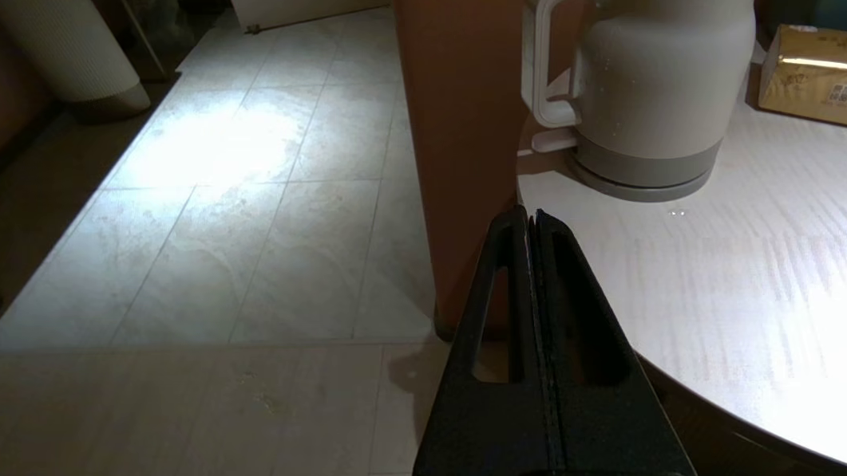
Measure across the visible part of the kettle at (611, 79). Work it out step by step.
Physical size ≈ 16.9 cm
Opposite edges: (521, 79), (742, 79)
Size in the image = 742 - 521 = 221 px
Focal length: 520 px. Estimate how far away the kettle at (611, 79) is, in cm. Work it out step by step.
Distance = focal length · physical size / size in the image = 520 · 16.9 / 221 = 39.8 cm
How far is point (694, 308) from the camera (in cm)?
37.8
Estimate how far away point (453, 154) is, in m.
0.819
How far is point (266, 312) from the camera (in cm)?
122.7
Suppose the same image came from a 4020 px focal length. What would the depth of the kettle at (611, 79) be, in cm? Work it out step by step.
Distance = focal length · physical size / size in the image = 4020 · 16.9 / 221 = 307.4 cm
